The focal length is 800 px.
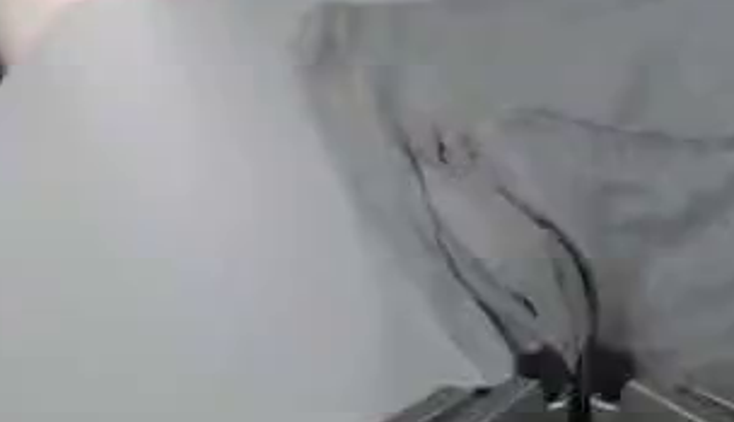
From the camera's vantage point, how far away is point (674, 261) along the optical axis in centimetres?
21.4

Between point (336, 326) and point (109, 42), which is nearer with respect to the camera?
point (336, 326)

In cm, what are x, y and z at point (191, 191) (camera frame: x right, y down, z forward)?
(-6.7, -0.8, 33.4)

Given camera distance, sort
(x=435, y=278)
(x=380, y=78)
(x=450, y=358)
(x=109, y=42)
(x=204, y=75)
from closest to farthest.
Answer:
(x=450, y=358)
(x=435, y=278)
(x=380, y=78)
(x=204, y=75)
(x=109, y=42)

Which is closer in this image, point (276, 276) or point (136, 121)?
point (276, 276)

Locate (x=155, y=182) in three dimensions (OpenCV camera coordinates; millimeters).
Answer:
(-83, -12, 346)

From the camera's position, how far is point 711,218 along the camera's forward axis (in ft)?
0.734

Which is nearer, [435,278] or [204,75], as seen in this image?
[435,278]

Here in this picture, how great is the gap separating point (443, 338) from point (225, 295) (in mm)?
84

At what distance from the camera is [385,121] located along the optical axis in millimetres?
337

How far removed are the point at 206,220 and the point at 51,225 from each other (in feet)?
0.212

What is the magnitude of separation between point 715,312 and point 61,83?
0.358m

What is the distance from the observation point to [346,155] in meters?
0.327

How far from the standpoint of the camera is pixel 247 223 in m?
0.309

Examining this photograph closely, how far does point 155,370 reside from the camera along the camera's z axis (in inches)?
10.29

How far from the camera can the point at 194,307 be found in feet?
0.914

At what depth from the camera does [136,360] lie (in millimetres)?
266

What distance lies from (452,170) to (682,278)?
0.105 m

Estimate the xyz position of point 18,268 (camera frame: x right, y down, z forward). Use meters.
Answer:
(-0.123, 0.020, 0.320)

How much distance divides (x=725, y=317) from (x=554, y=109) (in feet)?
0.414

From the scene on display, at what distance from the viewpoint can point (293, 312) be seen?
26.6 cm

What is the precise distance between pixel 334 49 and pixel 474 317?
209 mm

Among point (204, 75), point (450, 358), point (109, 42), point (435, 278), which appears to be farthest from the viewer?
point (109, 42)
